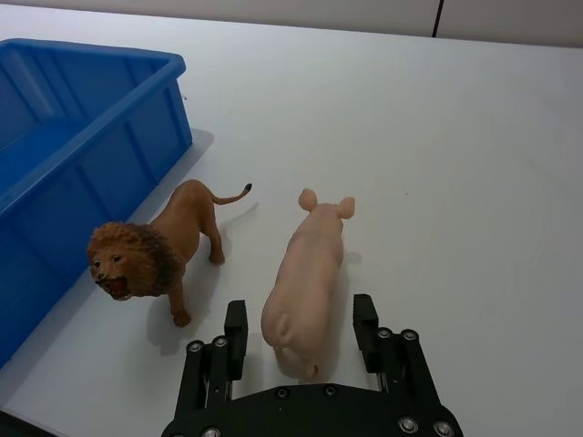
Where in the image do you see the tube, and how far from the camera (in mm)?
The camera can't see the tube from here.

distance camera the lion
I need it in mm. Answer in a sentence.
The distance between the lens and the lion is 158 mm.

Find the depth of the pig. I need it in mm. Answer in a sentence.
The range from the camera to the pig is 168 mm.

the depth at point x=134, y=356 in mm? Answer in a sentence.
The z-distance from the camera to point x=134, y=356 is 186 mm.

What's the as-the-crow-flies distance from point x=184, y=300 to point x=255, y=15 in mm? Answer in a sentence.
Going straight from point x=184, y=300 to point x=255, y=15 covers 439 mm.

